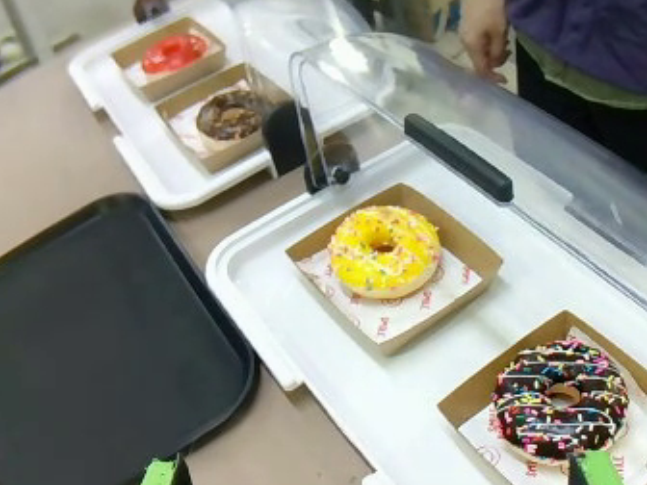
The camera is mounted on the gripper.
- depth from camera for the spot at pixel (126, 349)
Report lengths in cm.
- I'd say 60.8 centimetres.
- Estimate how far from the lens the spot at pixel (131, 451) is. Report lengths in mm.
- Approximately 531 millimetres.
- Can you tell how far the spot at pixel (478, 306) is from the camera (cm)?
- Estimated at 55.1 centimetres.
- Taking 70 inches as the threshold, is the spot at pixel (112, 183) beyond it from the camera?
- Nope.
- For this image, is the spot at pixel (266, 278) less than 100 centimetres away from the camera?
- Yep.
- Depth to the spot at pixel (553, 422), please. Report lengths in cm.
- It's about 43.2 centimetres away.
